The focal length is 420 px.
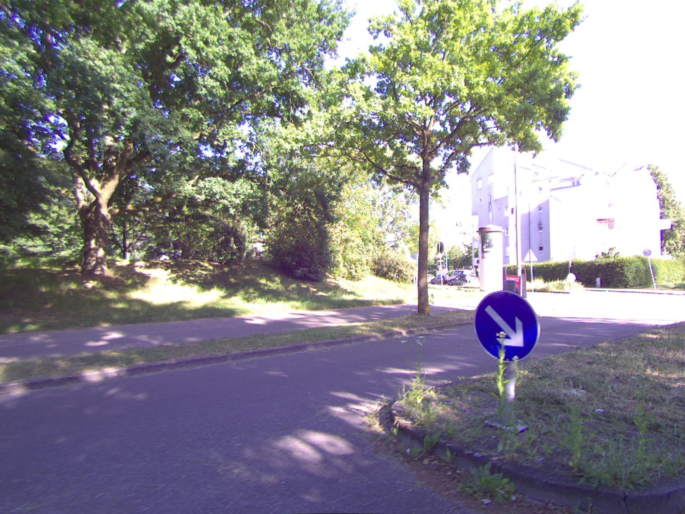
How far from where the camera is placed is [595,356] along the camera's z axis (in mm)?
6513

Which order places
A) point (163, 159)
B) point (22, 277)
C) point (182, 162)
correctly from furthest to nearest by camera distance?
point (22, 277)
point (182, 162)
point (163, 159)

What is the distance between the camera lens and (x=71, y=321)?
11994 millimetres

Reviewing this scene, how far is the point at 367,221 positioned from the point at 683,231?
254 feet

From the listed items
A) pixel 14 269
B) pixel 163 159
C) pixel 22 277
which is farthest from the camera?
pixel 14 269

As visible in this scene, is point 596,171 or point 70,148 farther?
point 596,171

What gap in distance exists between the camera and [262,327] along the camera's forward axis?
39.3 ft

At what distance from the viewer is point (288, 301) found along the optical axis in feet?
56.8

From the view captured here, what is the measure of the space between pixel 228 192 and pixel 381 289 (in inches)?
517

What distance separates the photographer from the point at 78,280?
699 inches

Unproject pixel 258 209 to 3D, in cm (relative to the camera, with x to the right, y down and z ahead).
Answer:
(-330, -178, 1653)

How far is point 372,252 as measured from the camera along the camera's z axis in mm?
31392

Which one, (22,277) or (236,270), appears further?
(236,270)

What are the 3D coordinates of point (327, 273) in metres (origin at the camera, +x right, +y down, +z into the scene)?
(-0.99, 0.98, 26.96)

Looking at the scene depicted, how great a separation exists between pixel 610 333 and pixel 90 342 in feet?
40.1

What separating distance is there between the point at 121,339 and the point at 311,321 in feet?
17.7

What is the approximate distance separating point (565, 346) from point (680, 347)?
1.85m

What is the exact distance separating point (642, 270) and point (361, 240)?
2721 centimetres

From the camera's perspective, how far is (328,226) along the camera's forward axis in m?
23.5

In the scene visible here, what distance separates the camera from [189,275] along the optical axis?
2036 cm

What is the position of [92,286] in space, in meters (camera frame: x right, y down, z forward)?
(-10.22, 1.17, 17.19)

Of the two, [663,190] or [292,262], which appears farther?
[663,190]

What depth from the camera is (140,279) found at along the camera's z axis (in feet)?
61.9
